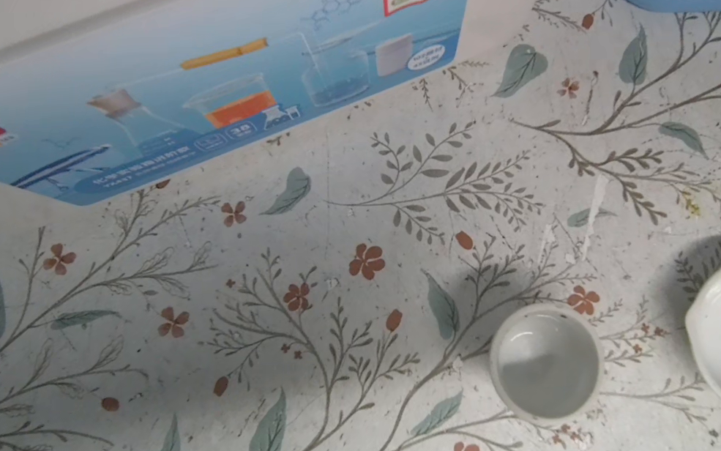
Estimate the depth separation of the spot at (12, 303) relative to the spot at (683, 304). (in millimeters) Format: JSON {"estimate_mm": 38}
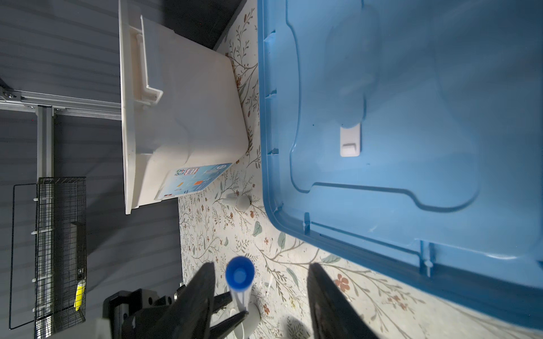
Estimate the depth separation of the spot at (75, 255) relative to the spot at (242, 126). (in millimeters) Format: JSON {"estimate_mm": 187}
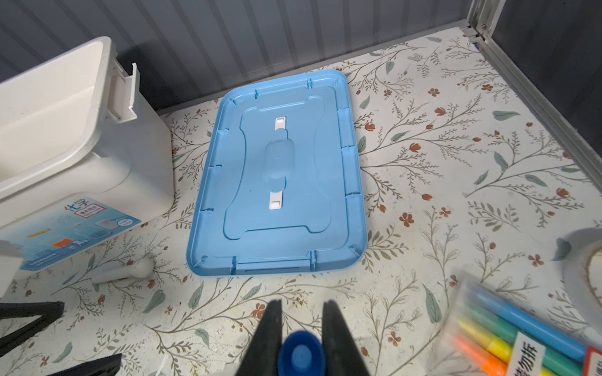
Estimate the depth separation of the spot at (149, 336) relative to the spot at (67, 179). (in millimeters) Format: JSON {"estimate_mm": 51}
